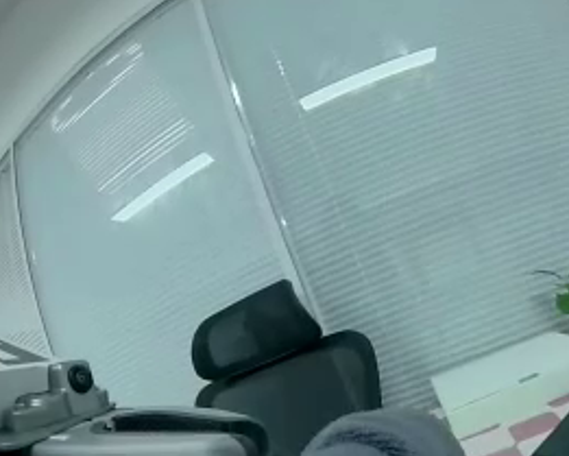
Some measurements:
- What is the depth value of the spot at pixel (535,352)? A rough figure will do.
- 52 centimeters
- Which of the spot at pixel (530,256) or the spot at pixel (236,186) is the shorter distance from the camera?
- the spot at pixel (530,256)
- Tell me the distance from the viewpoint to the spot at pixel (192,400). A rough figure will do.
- 95 centimeters
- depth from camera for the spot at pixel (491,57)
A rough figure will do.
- 84 centimeters
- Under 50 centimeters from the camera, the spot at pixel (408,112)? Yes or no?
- no
